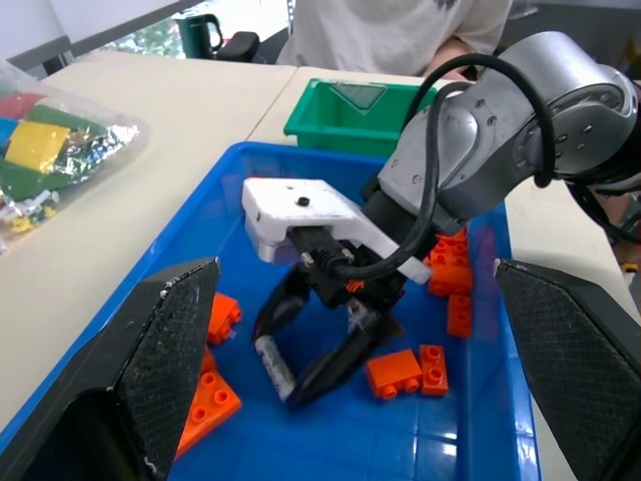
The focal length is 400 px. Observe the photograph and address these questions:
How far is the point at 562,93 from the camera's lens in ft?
0.60

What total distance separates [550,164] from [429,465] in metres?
0.17

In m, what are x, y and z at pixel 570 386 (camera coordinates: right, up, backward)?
(0.046, -0.027, -0.071)

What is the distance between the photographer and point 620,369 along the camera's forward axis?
6.0 centimetres

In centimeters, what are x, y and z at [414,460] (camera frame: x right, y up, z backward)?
(5.2, -12.3, -22.0)

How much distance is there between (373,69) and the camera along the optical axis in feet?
2.82

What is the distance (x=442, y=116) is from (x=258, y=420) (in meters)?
0.20

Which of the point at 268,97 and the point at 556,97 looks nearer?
the point at 556,97

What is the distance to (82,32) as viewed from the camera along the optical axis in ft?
2.80

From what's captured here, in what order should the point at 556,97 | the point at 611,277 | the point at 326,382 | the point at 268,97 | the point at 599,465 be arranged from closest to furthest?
the point at 599,465 < the point at 556,97 < the point at 326,382 < the point at 611,277 < the point at 268,97

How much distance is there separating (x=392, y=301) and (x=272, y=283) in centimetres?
11.5

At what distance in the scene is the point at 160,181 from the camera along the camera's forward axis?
458 mm

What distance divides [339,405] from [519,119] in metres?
0.19

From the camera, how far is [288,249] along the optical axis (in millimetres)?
198

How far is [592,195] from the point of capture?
0.26 meters

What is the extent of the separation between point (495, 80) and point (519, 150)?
0.04 meters

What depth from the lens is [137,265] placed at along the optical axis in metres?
0.26

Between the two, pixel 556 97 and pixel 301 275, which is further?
pixel 301 275

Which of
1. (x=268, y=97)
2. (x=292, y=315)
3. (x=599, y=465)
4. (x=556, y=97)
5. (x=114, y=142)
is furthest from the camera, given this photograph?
(x=268, y=97)

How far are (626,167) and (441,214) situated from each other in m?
0.11

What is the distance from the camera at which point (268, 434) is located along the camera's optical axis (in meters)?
0.23

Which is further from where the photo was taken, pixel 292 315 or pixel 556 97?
pixel 292 315

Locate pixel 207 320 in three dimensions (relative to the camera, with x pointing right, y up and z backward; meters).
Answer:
(-0.026, -0.018, -0.092)
